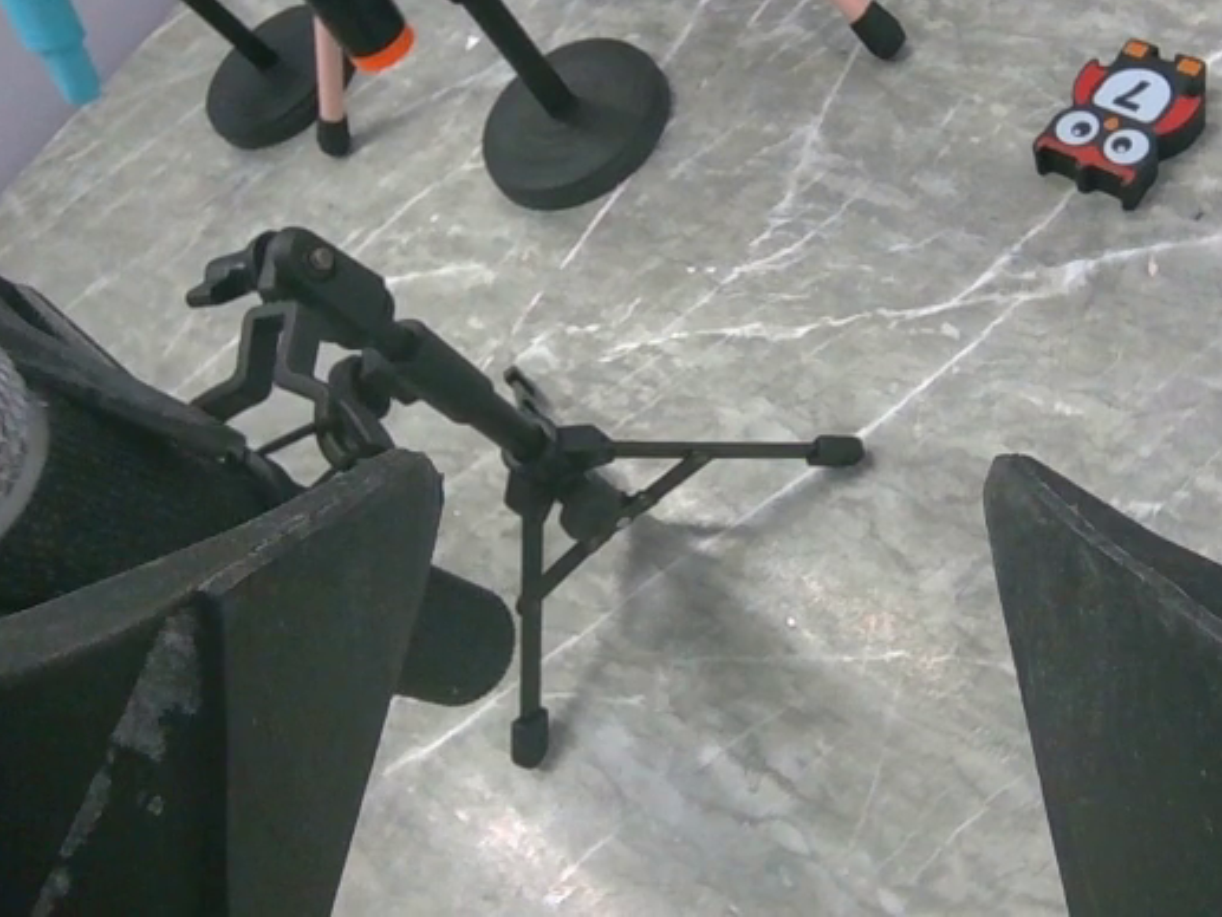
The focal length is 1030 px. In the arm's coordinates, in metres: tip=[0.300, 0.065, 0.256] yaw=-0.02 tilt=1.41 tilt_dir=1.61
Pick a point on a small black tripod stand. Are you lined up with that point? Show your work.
Small black tripod stand: at (528, 469)
Going straight down, the gripper lands at: (978, 748)
Gap right in the picture ~ -0.136 m
Gap up in the picture ~ 0.088 m
Picture right, in the arm's axes = (cos(yaw), sin(yaw)) = (cos(-0.02), sin(-0.02)) = (1.000, -0.020)
Picture up, in the arm's axes = (-sin(yaw), cos(yaw)) = (0.020, 1.000)
Move = gap right * picture right + gap up * picture up = -0.136 * (1.000, -0.020) + 0.088 * (0.020, 1.000) = (-0.134, 0.091) m
Goal = tip + move = (0.300, 0.065) + (-0.134, 0.091) = (0.166, 0.156) m
Distance to move = sqrt((-0.134)**2 + 0.091**2) = 0.162 m
Lined up (within 0.02 m)? 0.162 >= 0.02, so no
